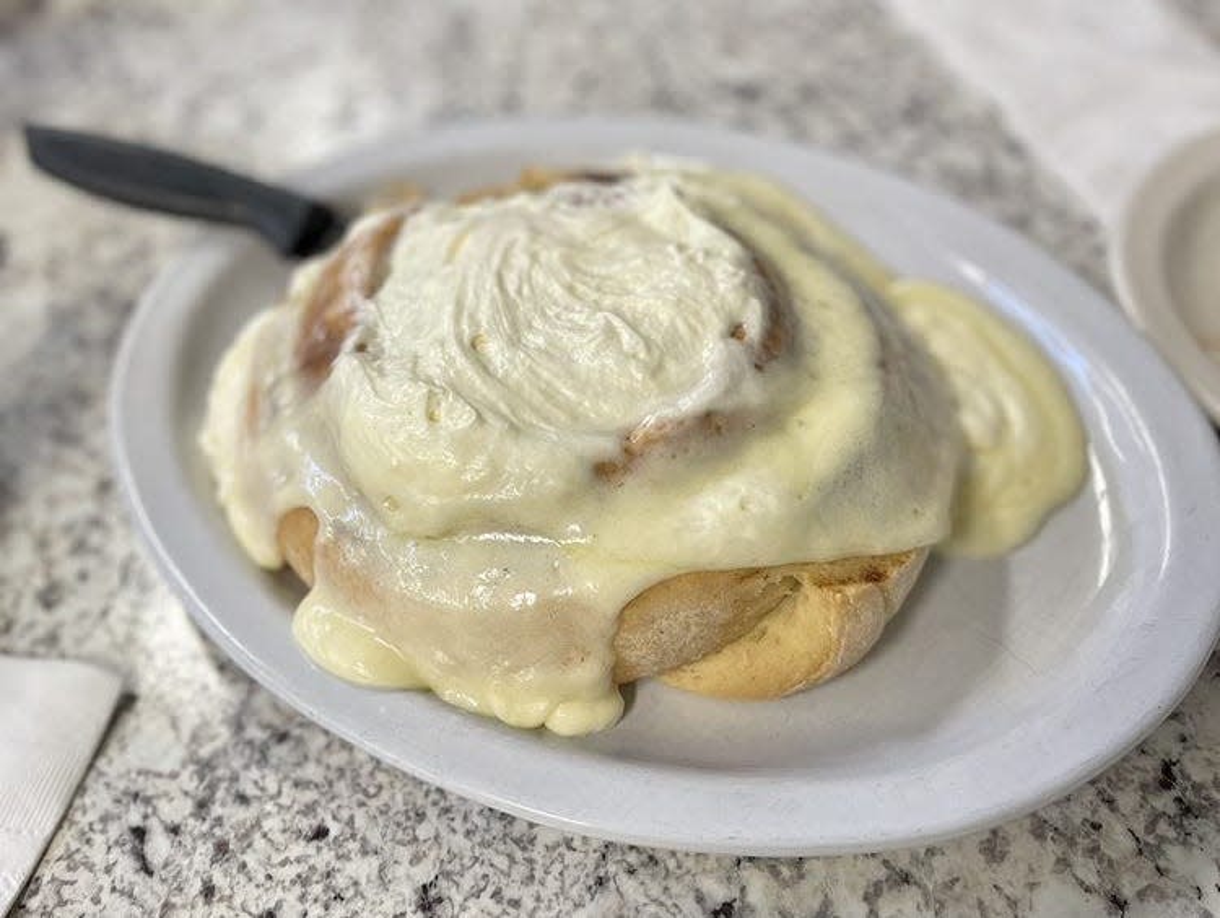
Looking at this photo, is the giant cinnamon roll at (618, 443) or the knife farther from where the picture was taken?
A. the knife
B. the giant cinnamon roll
A
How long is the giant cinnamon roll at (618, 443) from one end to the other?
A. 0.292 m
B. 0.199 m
B
